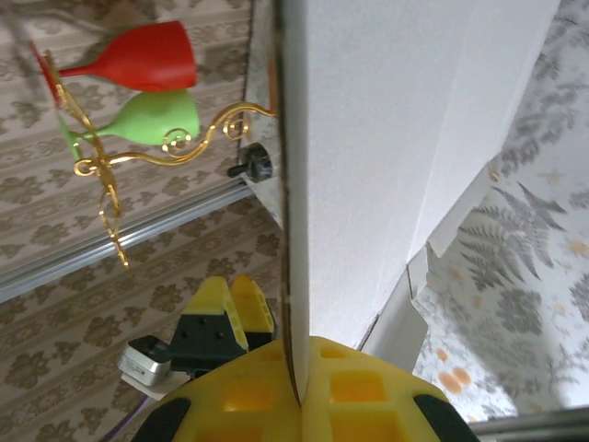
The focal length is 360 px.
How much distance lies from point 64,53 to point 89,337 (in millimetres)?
525

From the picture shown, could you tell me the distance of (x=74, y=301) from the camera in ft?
2.44

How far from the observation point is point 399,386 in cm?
6.6

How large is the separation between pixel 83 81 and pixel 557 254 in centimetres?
65.4

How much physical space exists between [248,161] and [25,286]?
0.56 m

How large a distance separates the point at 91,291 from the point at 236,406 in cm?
82.2

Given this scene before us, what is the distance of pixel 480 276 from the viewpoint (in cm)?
44.2

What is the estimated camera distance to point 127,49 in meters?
0.42

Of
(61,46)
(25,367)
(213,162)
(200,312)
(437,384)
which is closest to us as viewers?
(200,312)

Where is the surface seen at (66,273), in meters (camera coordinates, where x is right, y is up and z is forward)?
(-0.501, -0.116, 0.773)

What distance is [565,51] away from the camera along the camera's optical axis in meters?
0.28

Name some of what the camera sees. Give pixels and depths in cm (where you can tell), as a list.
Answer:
- sheet (405, 138)
- small dark bottle (250, 168): 57.9 cm

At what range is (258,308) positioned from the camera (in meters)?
0.35

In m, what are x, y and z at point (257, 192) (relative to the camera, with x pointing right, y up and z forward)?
(-0.098, 0.068, 0.879)

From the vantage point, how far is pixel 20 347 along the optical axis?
681 millimetres

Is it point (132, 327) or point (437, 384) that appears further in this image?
point (132, 327)

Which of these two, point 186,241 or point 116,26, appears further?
point 186,241

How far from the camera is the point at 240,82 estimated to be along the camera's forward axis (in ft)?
2.35
